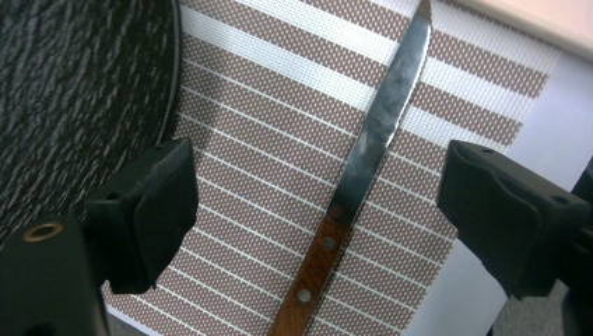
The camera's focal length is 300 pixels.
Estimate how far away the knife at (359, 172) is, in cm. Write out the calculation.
Real size ≈ 1.4 cm
Opposite edges: (346, 166), (374, 179)
Size in the image = √((374 - 346)² + (179 - 166)²) = 31 px
Distance = focal length · real size / size in the image = 300 · 1.4 / 31 = 13.5 cm
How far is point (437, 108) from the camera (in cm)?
13.5
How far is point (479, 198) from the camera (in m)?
0.08
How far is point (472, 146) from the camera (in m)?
0.09
